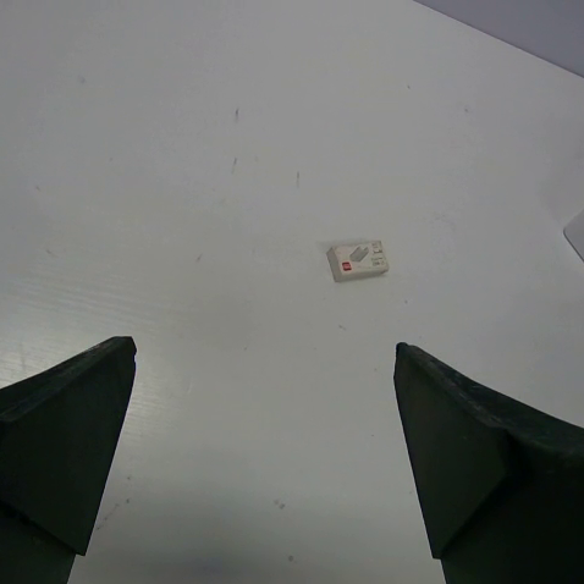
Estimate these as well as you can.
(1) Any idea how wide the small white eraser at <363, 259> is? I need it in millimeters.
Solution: Best guess: 33 millimeters.
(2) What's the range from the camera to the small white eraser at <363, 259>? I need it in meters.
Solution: The depth is 0.450 meters.
